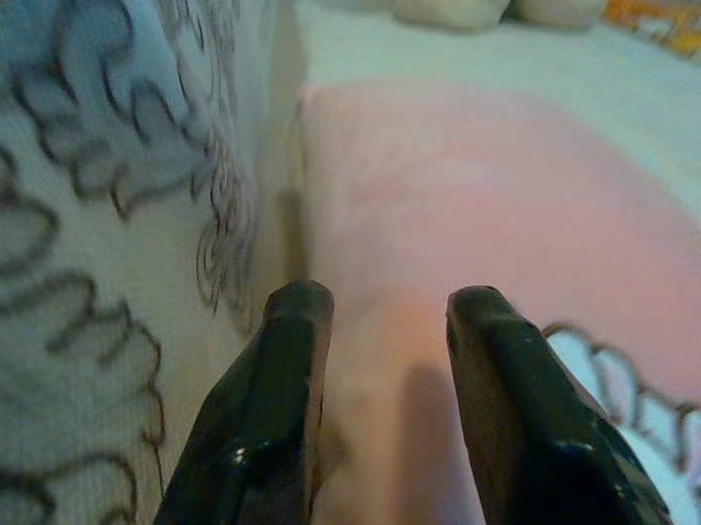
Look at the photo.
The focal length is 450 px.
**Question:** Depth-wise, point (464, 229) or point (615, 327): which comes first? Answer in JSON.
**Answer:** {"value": "point (615, 327)"}

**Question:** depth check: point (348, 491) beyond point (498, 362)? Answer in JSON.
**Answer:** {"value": true}

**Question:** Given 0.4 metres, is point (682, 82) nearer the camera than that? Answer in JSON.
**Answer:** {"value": false}

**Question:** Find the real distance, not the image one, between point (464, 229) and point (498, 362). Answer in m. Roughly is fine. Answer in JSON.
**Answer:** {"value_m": 0.12}

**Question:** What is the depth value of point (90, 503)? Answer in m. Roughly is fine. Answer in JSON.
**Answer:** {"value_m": 0.09}

